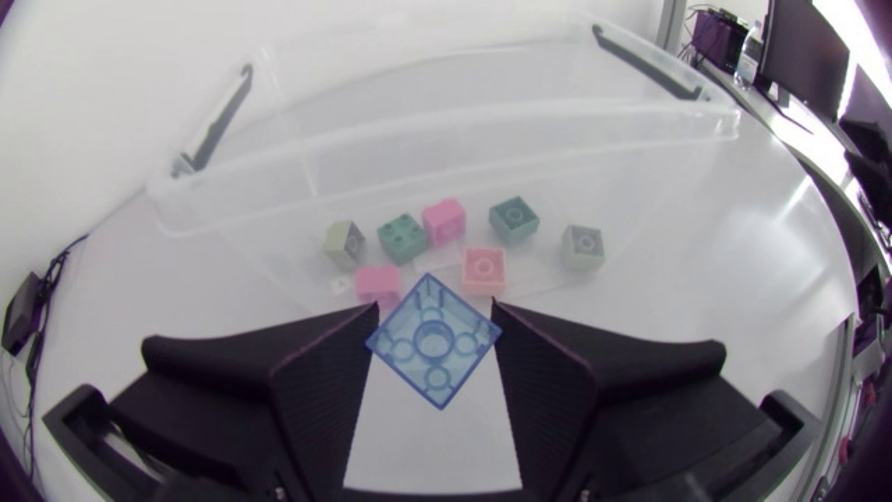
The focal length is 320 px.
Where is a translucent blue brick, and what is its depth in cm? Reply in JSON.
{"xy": [435, 336], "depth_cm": 9.2}
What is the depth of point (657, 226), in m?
0.27
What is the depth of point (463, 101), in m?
0.44
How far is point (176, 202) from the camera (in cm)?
7.5
